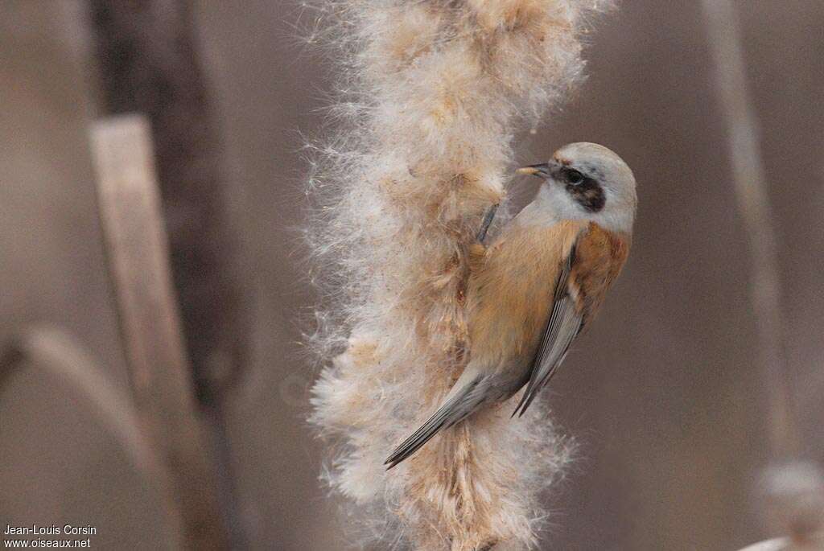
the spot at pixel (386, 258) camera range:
24.8cm
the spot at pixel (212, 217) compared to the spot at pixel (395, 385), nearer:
the spot at pixel (395, 385)
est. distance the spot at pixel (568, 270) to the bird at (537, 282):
0.9cm
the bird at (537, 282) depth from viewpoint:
26.9cm
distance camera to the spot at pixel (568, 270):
27.1cm
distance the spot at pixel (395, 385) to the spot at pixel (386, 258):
3.2cm
